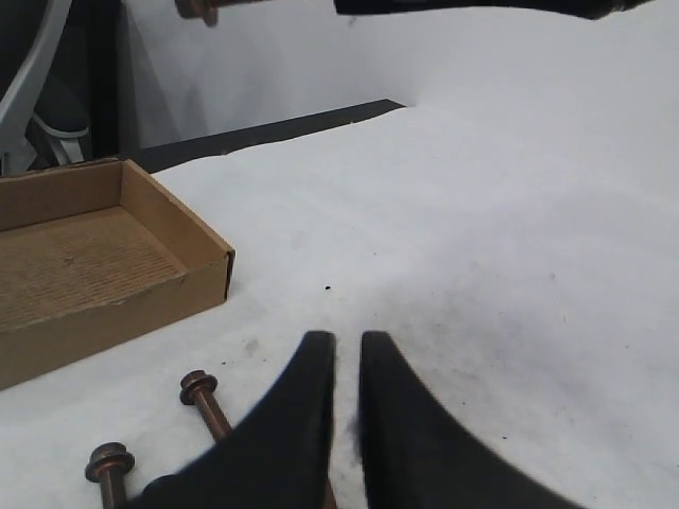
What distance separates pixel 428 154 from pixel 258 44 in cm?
51.8

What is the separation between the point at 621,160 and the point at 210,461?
0.72 meters

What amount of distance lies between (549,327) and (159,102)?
1169 millimetres

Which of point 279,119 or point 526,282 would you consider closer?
point 526,282

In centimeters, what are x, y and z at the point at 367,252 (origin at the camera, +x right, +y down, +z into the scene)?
(2.3, 1.8, 44.2)

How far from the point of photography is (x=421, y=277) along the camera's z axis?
0.42 m

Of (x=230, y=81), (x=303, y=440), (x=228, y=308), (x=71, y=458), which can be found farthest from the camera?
(x=230, y=81)

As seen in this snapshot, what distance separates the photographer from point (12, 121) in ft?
2.25

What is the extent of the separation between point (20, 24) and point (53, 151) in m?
0.29

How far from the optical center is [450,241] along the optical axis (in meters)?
0.48

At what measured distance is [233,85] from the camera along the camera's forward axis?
3.638 feet

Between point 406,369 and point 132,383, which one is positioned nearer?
point 406,369

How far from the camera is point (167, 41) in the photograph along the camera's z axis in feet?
3.98

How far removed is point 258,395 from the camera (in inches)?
11.64

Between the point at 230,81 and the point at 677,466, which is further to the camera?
the point at 230,81

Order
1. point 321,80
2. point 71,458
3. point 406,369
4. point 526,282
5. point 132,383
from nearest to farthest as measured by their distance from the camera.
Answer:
point 406,369 < point 71,458 < point 132,383 < point 526,282 < point 321,80

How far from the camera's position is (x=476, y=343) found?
0.36m

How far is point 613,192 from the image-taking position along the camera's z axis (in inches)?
25.56

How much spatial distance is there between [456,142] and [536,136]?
0.375 feet

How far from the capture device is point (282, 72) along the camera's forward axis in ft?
3.29

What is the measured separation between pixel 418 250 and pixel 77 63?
120.1 cm

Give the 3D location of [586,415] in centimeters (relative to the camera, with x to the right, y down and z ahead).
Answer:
(15.0, 11.2, 32.2)

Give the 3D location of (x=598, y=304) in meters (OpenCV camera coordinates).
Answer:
(0.210, 0.059, 0.429)
